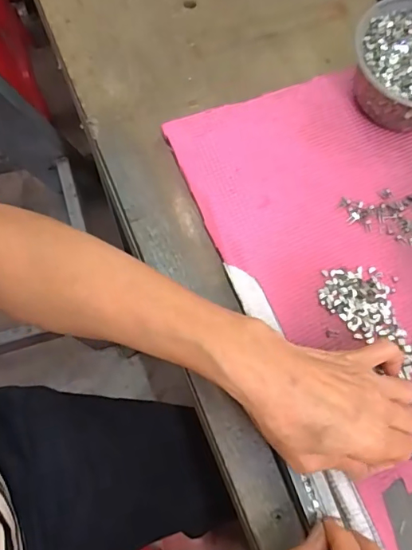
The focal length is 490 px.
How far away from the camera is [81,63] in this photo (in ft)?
1.51

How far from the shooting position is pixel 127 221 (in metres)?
0.41

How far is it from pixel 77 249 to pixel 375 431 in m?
0.21

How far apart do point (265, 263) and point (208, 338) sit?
12.5 centimetres

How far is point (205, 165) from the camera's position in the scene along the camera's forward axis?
0.42m

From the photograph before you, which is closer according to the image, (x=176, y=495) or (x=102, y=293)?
(x=102, y=293)

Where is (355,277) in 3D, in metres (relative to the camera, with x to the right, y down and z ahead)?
(0.121, 0.002, 0.390)

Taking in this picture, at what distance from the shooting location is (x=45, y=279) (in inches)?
11.58

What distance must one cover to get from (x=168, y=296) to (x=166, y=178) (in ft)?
0.52

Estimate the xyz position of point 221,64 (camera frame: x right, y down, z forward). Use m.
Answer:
(0.015, -0.201, 0.468)

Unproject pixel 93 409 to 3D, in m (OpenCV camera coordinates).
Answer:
(-0.131, 0.157, 0.572)

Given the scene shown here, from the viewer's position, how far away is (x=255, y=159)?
425mm

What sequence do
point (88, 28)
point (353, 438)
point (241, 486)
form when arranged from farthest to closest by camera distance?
point (88, 28) → point (241, 486) → point (353, 438)

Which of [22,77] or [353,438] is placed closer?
[353,438]

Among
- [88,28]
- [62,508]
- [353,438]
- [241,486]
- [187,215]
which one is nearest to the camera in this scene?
[353,438]

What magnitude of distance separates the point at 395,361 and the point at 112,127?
30.9 cm

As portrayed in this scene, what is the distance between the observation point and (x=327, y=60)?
48.2cm

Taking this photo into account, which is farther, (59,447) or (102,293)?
(59,447)

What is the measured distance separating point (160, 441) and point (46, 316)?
323 millimetres

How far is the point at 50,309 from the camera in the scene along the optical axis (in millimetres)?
305

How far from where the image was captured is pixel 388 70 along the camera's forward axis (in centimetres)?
39.6

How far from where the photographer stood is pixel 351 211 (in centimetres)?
41.1

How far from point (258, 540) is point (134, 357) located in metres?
0.76
